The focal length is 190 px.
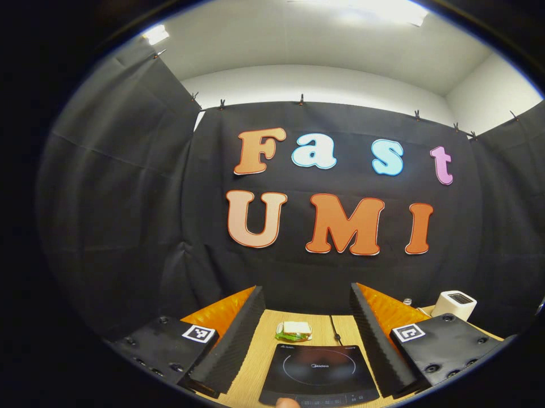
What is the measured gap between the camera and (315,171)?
33.10 inches

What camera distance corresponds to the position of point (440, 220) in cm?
64.2

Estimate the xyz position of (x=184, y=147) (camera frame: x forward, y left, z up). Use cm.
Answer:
(92.7, 52.8, 36.8)

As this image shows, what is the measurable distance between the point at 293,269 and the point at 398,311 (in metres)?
0.77

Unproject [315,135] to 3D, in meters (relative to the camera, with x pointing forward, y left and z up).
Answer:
(0.881, -0.219, 0.419)

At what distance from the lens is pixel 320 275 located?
75.6 cm

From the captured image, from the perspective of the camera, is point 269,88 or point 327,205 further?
point 269,88

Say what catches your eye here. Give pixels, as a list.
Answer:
- cooktop (317, 371)

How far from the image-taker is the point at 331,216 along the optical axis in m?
0.78

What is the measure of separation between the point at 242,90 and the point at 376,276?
1.61m

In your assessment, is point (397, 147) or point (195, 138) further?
point (195, 138)

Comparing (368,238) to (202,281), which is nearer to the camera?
(368,238)

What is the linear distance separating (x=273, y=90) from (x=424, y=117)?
109.7cm

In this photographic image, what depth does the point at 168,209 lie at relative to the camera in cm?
82.0

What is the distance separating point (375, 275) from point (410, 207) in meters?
0.42

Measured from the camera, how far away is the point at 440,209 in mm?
650

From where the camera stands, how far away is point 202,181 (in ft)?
3.19

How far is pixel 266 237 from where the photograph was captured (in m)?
0.84
